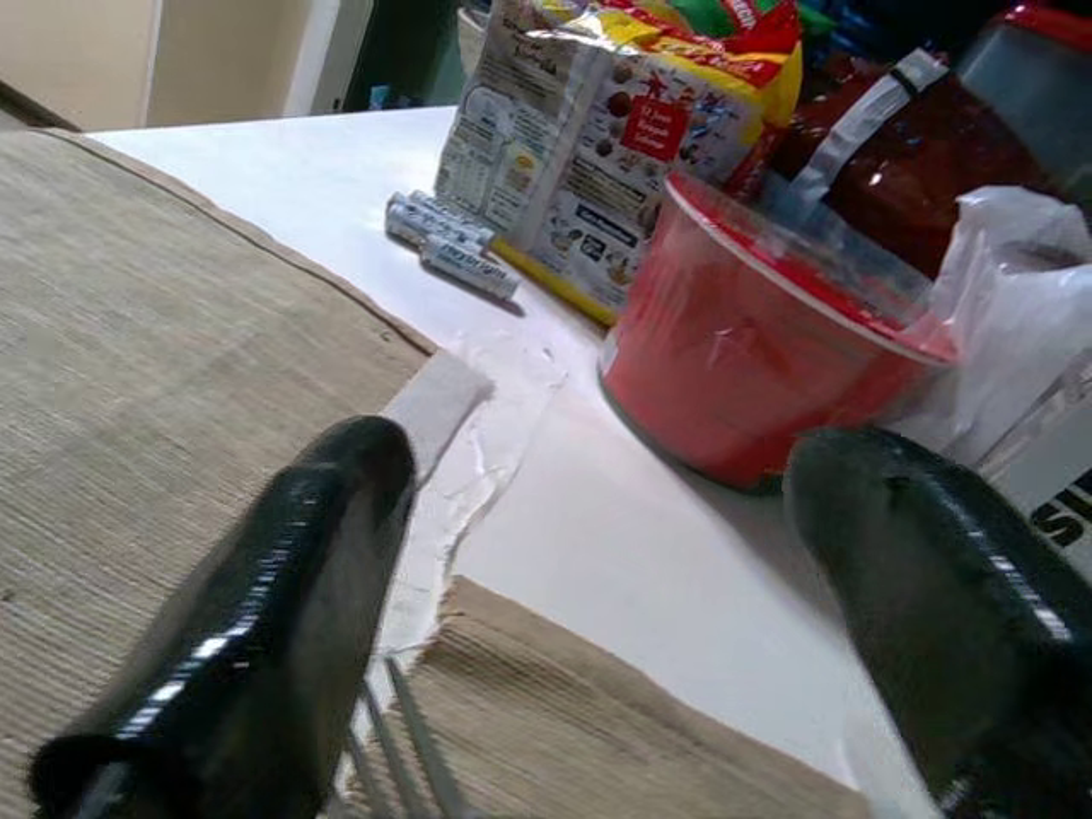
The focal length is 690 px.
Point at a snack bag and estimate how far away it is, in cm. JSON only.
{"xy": [589, 98], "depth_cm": 32.0}
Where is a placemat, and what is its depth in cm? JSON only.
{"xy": [551, 729], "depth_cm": 15.2}
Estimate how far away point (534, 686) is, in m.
0.159
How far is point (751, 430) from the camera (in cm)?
26.0
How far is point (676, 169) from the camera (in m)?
0.312
